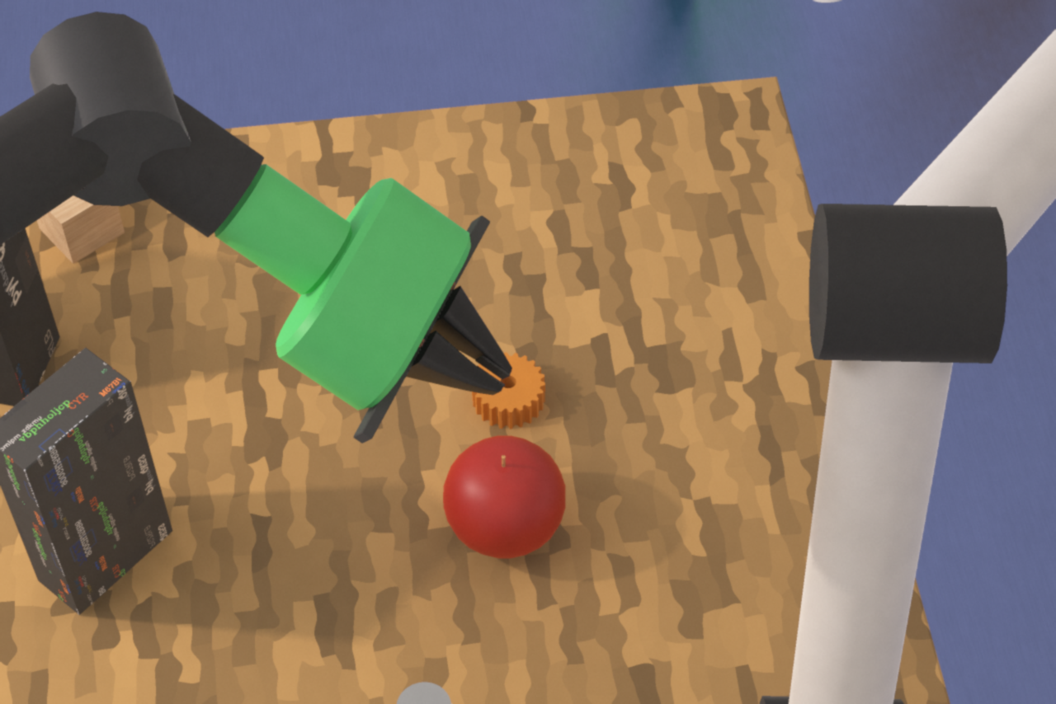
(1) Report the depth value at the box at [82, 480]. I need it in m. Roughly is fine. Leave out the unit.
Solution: 1.2
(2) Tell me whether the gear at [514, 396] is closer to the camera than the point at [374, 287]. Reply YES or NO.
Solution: NO
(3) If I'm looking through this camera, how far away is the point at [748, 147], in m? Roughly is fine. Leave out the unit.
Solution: 1.6
